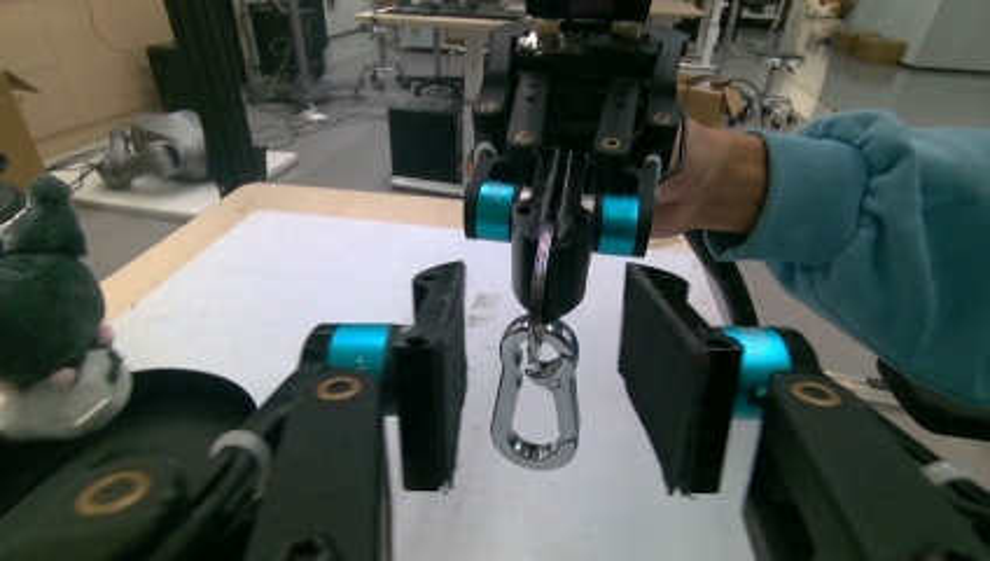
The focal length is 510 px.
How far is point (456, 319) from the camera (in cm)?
8.6
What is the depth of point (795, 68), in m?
3.751
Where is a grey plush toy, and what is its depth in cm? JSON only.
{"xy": [64, 372], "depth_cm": 25.2}
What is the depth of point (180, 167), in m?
2.020
